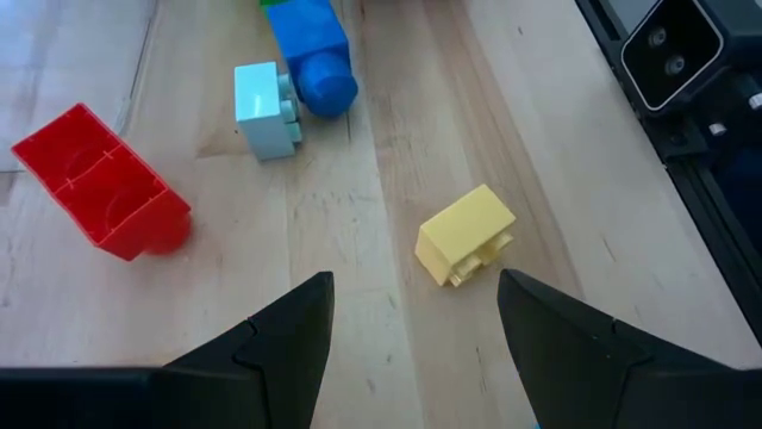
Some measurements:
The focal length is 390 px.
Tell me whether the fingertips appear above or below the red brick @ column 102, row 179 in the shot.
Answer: Below
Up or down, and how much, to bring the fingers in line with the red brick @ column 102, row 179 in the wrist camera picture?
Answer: Up 19 mm
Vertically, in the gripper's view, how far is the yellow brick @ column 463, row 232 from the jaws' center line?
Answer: Up 2 mm
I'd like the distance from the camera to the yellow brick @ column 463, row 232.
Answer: Approx. 141 mm
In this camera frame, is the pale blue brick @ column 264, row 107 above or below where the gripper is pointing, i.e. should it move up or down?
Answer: Up
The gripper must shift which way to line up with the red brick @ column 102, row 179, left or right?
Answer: Left
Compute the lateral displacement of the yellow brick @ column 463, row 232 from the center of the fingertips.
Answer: Right 19 mm
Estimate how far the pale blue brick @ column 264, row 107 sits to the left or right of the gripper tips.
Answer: Left 62 mm
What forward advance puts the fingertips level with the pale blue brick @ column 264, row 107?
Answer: Approx. 75 mm
